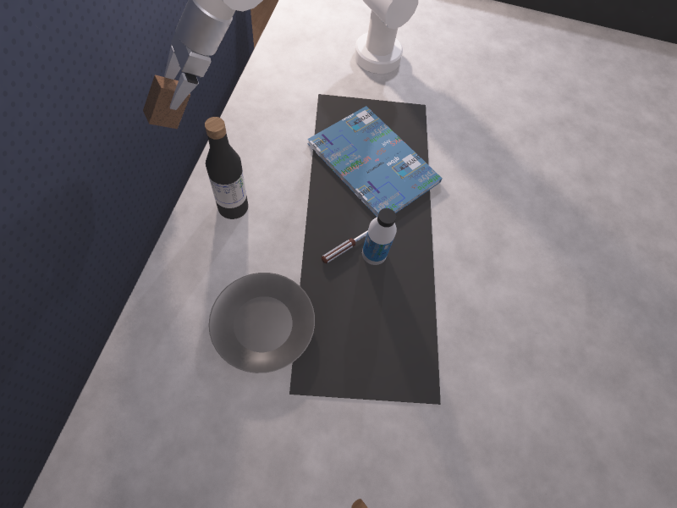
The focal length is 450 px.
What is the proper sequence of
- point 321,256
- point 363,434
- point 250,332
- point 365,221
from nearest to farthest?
point 363,434 < point 250,332 < point 321,256 < point 365,221

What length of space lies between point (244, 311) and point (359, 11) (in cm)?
87.5

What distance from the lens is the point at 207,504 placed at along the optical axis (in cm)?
66.9

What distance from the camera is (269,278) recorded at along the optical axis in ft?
2.676

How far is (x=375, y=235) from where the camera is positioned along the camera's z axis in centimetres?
78.0

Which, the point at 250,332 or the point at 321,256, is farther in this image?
the point at 321,256

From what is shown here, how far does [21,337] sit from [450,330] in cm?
77.8

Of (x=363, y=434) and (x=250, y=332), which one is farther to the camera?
(x=250, y=332)

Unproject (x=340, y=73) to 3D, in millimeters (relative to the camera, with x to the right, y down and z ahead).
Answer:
(5, -435, 1095)

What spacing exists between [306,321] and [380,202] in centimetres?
28.9

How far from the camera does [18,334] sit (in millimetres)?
813

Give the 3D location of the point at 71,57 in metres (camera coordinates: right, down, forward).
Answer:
(-0.449, -0.331, 0.765)

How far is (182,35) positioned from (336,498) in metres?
0.780

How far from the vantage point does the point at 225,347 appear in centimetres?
75.6

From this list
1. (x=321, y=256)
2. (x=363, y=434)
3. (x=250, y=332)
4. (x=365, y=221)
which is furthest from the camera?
(x=365, y=221)

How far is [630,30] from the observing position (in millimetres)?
1255

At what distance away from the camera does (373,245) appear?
806 mm

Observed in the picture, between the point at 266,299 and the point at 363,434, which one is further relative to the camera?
the point at 266,299

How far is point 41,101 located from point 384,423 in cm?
75.7

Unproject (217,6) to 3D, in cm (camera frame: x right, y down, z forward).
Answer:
(-19.1, -39.3, 72.1)

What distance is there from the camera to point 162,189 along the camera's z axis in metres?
1.225

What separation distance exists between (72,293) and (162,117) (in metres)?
0.411

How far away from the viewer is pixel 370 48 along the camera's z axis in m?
1.079
